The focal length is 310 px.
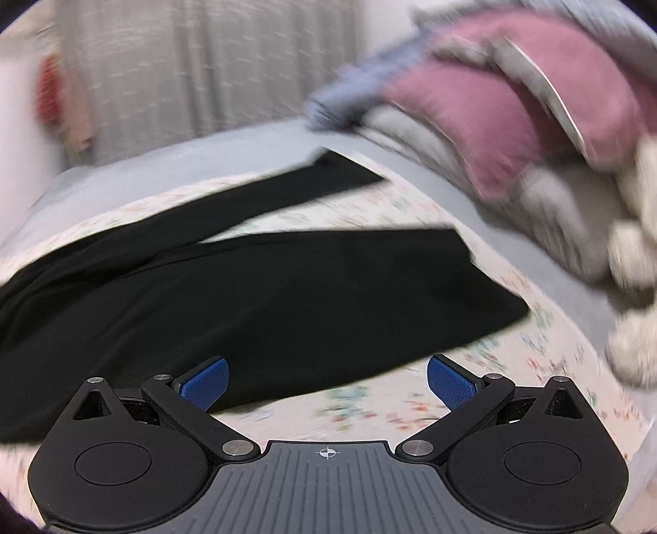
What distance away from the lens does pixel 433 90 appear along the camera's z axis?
1.588ft

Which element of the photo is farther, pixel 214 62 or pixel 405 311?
pixel 214 62

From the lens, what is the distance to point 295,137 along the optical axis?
900 millimetres

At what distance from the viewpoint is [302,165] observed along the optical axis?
61.2 cm

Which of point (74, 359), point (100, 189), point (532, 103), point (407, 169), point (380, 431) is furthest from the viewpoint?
point (100, 189)

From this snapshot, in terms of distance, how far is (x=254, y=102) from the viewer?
6.315 ft

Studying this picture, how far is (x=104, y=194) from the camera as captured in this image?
0.71m

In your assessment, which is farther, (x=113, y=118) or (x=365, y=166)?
(x=113, y=118)

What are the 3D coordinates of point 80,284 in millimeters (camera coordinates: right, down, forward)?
(-359, -1, 336)

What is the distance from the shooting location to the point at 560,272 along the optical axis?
311 mm

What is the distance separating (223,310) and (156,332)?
7.5cm

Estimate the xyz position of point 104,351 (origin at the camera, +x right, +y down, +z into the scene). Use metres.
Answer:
(-0.236, 0.070, 0.253)

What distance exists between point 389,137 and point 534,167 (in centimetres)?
47.2

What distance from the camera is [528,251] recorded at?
34.8cm

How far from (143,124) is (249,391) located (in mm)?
2377

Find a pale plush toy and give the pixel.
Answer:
(631, 254)

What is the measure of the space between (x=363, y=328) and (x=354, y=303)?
0.102 ft

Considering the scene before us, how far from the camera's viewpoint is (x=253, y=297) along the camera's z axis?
30.0 centimetres

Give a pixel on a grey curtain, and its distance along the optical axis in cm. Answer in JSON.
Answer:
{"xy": [205, 69], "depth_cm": 164.0}
